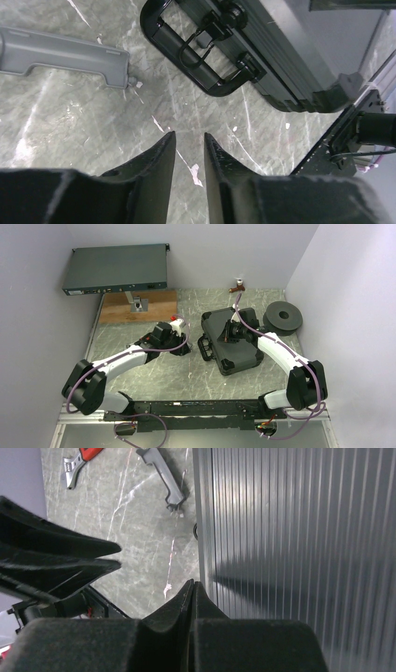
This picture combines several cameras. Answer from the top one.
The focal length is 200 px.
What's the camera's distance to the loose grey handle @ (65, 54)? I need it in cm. Roughly 18.6 cm.
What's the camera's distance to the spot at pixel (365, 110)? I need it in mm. I'd say 418 mm.
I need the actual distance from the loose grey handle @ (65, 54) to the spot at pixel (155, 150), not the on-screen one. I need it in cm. Best guess: 15.1 cm.
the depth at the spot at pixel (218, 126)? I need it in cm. Its depth is about 27.3 cm.
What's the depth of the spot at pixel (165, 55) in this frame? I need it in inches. That's 9.0 in.
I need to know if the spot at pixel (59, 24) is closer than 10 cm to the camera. No
